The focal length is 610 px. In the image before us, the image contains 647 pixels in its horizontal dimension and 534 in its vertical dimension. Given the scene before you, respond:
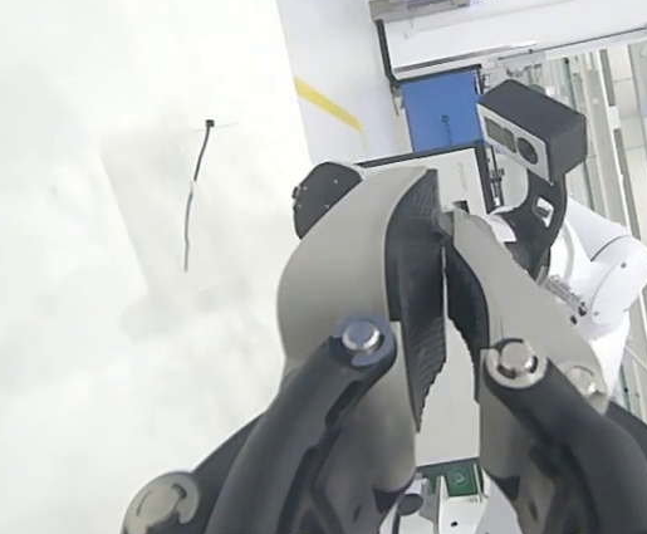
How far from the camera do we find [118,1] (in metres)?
0.377

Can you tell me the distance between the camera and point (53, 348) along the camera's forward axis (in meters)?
0.287

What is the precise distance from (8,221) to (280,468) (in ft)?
0.774

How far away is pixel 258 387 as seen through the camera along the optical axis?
18.91 inches

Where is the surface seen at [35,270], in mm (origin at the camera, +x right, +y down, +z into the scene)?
(-125, 0, 284)

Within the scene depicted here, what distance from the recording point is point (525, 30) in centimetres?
303.8

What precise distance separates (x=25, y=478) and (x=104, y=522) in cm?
5.4

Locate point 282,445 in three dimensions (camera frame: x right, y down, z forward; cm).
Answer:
(-0.5, 2.3, 8.1)

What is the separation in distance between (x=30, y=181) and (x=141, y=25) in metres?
0.162

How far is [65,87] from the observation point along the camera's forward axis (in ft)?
1.048

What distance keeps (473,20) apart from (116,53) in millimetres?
3316

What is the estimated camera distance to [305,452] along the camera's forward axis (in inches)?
3.18

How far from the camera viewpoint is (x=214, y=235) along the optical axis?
456mm

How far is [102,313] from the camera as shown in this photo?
1.060ft

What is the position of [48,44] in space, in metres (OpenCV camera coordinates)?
(-0.137, -0.113, 0.312)

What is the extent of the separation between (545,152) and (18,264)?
0.248 metres

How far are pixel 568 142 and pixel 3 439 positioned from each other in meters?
0.279

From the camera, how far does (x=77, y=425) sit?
29.4cm
